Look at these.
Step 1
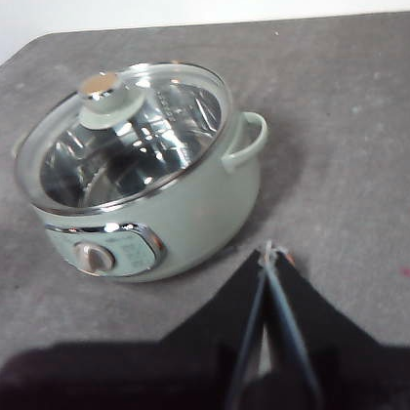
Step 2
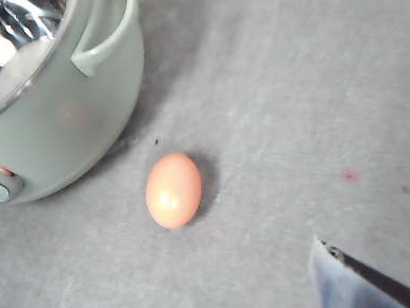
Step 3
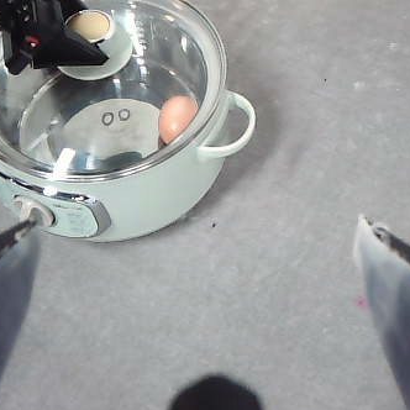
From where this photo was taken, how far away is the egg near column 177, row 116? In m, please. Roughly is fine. 0.55 m
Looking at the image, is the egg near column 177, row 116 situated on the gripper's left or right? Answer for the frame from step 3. left
